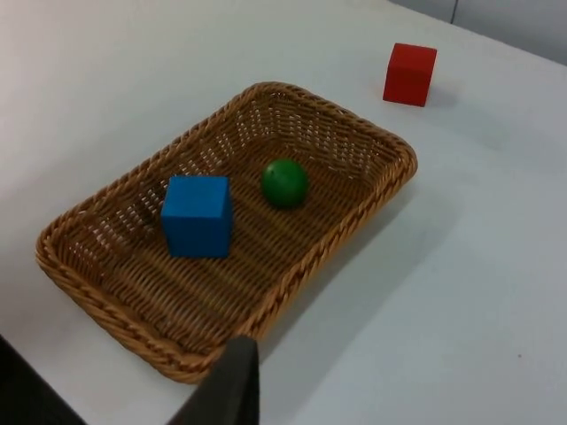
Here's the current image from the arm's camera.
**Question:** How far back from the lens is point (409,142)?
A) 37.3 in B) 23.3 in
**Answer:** B) 23.3 in

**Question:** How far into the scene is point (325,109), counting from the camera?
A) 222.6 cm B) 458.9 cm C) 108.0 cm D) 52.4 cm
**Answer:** D) 52.4 cm

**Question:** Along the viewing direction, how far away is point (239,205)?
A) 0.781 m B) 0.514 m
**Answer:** B) 0.514 m

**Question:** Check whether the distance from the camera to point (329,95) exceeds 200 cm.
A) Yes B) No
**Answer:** B) No

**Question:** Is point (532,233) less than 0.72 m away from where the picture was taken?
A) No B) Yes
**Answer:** B) Yes

